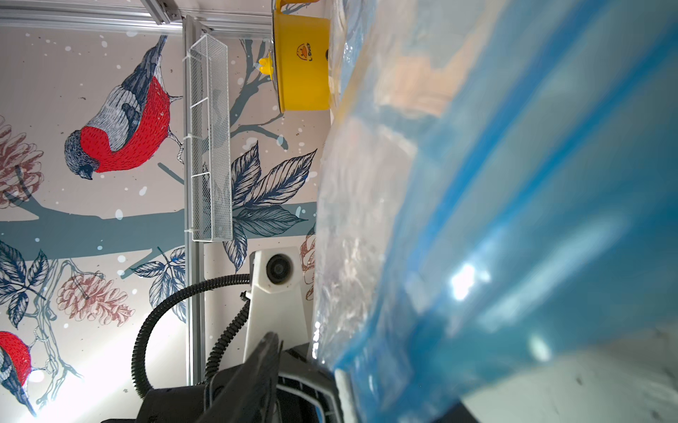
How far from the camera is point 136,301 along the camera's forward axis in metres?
0.595

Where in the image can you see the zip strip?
(550, 169)

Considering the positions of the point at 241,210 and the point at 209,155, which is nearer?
the point at 209,155

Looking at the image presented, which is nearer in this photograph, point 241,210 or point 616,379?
point 616,379

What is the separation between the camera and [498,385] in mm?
122

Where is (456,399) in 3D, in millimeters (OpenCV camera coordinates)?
(72, 108, 143)

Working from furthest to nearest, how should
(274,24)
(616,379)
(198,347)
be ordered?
(198,347)
(274,24)
(616,379)

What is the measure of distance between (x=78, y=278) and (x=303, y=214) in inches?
22.13

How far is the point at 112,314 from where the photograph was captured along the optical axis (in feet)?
1.918

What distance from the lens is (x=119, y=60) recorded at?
24.33 inches

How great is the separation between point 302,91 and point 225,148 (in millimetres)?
241

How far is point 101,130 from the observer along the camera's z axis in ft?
1.985

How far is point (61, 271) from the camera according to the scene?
573 millimetres

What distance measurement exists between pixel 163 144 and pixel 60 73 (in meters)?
0.290

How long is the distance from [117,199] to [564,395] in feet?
2.718

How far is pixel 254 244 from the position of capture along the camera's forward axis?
0.647 metres

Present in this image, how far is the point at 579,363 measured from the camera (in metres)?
0.086

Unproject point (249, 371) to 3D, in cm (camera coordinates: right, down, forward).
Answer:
(-2.7, 4.6, 7.2)
